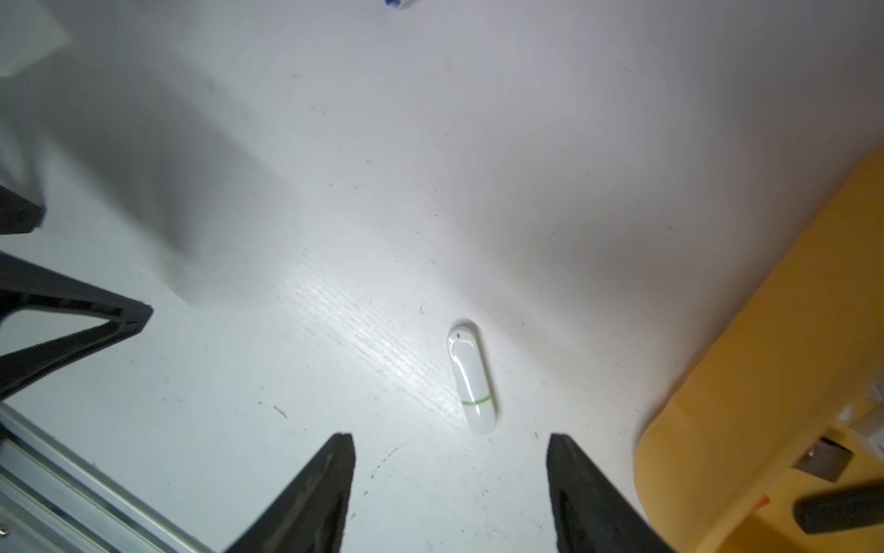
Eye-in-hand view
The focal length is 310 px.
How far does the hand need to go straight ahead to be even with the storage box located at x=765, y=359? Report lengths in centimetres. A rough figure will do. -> 3 centimetres
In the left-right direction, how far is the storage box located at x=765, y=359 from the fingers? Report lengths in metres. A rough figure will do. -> right: 0.13 metres
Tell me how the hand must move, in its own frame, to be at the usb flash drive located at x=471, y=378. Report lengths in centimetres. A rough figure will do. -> right: 2 centimetres, down: 3 centimetres, forward: 6 centimetres
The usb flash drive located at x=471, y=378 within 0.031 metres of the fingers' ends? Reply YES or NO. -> NO
